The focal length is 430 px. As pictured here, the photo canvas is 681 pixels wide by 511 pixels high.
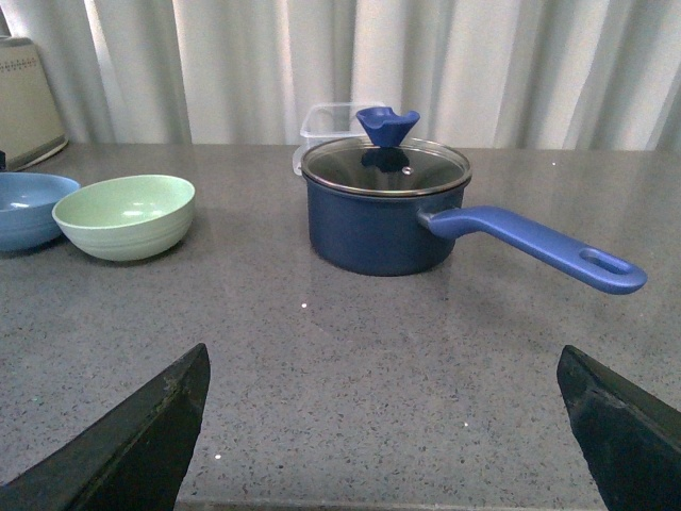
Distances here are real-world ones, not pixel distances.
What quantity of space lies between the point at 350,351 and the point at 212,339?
0.112 metres

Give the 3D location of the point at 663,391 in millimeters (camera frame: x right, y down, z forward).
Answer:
(225, 91, 292)

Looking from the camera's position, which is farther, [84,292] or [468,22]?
[468,22]

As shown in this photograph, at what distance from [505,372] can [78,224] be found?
1.400 feet

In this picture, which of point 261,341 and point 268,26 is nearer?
point 261,341

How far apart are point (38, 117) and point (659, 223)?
0.952 m

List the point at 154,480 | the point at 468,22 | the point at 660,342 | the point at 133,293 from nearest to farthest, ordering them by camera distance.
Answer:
the point at 154,480, the point at 660,342, the point at 133,293, the point at 468,22

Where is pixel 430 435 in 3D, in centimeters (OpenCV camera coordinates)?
(5.5, 10.9, 26.2)

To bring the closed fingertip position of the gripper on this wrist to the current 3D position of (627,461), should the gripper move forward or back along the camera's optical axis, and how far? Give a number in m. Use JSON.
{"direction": "back", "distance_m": 0.022}

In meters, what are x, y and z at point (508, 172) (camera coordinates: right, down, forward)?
(0.266, -0.140, 0.672)

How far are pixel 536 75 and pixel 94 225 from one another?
74.4 centimetres

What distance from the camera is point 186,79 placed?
748mm

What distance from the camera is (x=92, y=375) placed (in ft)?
1.003

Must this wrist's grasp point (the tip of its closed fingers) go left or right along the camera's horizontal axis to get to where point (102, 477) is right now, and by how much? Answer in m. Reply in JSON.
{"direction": "left", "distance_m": 0.043}

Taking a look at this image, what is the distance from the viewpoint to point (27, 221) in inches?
16.48

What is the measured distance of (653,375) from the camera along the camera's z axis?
0.305m

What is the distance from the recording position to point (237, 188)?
618 millimetres

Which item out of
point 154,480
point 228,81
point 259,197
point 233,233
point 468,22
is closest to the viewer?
point 154,480

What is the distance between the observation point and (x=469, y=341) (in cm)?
33.7

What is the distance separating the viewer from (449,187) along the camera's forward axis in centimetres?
37.8

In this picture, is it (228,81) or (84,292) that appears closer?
(84,292)

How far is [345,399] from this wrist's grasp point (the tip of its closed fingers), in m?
0.199

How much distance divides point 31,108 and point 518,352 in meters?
0.820

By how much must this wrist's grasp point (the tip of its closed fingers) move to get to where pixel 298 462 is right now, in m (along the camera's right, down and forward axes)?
(-0.033, 0.096, 0.147)

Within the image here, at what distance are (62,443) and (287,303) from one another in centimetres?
18.8

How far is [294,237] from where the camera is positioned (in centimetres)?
48.6

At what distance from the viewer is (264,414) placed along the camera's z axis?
27.6 centimetres
